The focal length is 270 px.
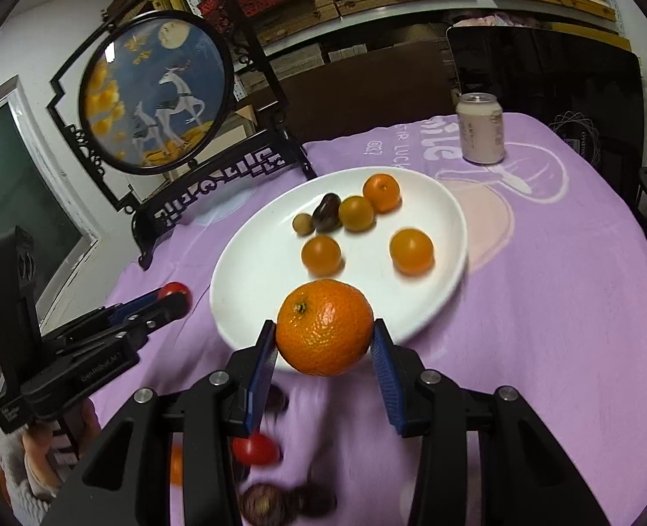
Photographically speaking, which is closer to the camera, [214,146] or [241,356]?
[241,356]

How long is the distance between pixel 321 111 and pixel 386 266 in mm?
987

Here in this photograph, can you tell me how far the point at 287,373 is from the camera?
203 mm

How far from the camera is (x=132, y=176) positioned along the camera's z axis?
1.136m

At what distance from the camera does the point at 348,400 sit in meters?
0.171

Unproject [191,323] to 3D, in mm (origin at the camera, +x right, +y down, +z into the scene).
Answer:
(-155, 71, 284)

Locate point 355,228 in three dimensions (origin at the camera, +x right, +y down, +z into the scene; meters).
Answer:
(0.033, -0.035, 0.274)

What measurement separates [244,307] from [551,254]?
0.965 ft

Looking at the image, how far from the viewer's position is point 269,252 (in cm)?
31.4

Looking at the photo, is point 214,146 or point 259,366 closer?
point 259,366

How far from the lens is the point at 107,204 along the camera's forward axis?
101.8 centimetres

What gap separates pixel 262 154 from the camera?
1.491 ft

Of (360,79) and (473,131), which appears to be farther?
(360,79)

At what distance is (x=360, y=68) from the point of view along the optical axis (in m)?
0.821

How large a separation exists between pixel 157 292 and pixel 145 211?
0.375 m

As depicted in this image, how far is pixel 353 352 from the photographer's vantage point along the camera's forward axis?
0.348 ft

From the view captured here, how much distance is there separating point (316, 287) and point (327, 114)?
1.075m
